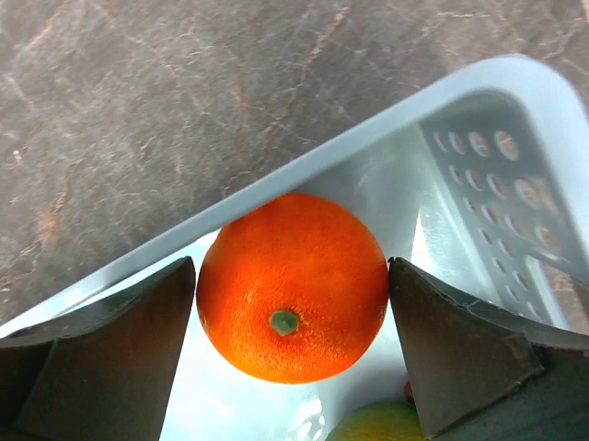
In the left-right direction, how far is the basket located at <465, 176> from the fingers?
Roughly 0.067 m to the right for the basket.
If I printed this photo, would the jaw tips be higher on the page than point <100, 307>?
Yes.
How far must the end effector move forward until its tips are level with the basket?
0.017 m or so.
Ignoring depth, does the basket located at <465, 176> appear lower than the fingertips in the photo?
No.
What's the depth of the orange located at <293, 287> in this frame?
About 0.115 m.
